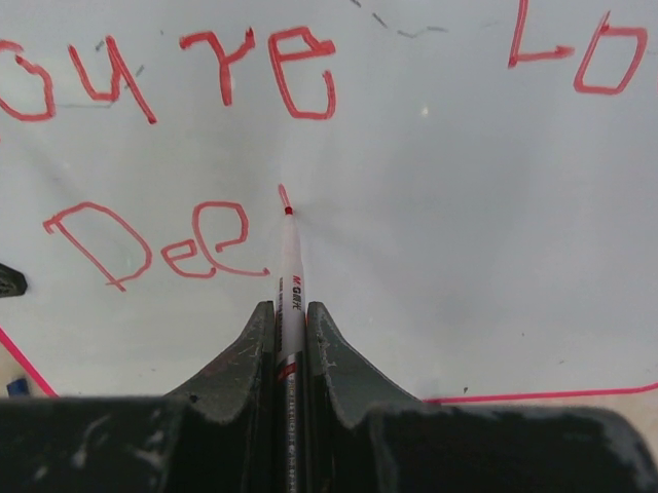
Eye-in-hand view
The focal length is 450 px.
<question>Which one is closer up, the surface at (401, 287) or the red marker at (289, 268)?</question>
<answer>red marker at (289, 268)</answer>
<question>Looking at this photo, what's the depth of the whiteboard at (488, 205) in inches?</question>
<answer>7.7</answer>
